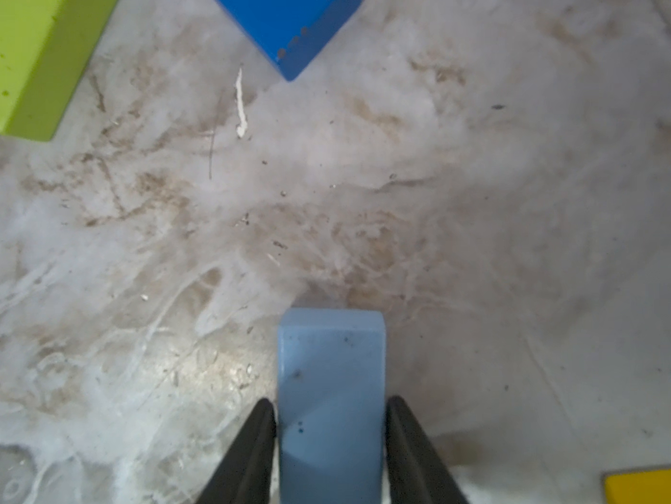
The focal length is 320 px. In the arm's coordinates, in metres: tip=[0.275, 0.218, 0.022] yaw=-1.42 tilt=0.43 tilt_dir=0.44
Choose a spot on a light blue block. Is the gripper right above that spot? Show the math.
Light blue block: pixel (331, 359)
Spot straight below the gripper: (327, 415)
Error right in the picture ≈ 0.003 m
Error up in the picture ≈ 0.019 m
Picture right, in the arm's axes = (cos(yaw), sin(yaw)) = (cos(-1.42), sin(-1.42)) = (0.150, -0.989)
Picture up, in the arm's axes = (-sin(yaw), cos(yaw)) = (0.989, 0.150)
Move = error right · picture right + error up · picture up = 0.003 · (0.150, -0.989) + 0.019 · (0.989, 0.150) = (0.019, 0.000) m
Goal = tip + move = (0.275, 0.218) + (0.019, 0.000) = (0.294, 0.218) m
Length of the move = √(0.019² + 0.000²) = 0.019 m
Lined up (within 0.02 m)? 0.019 < 0.02, so yes
